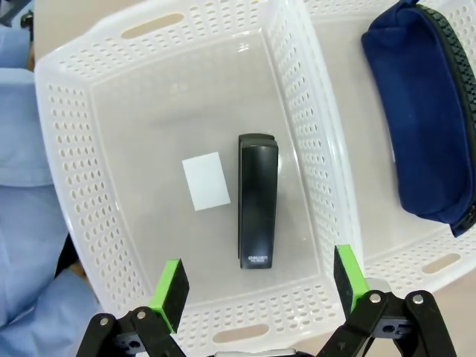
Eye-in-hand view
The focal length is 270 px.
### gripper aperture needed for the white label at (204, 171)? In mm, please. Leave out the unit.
35

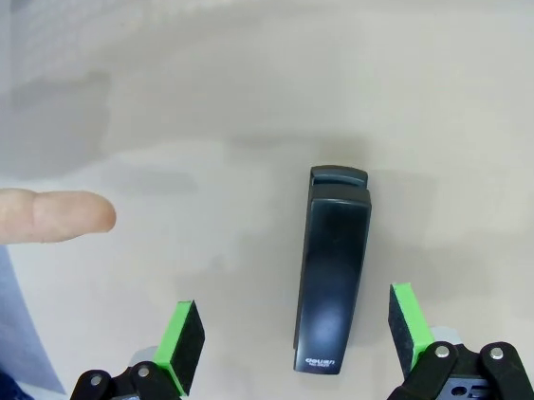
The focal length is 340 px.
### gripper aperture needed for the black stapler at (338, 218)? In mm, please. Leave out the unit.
28

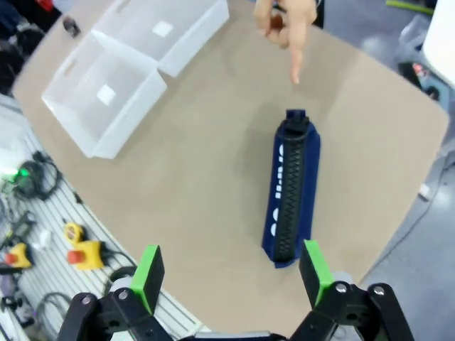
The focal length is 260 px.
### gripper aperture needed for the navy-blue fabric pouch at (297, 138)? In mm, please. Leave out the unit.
74

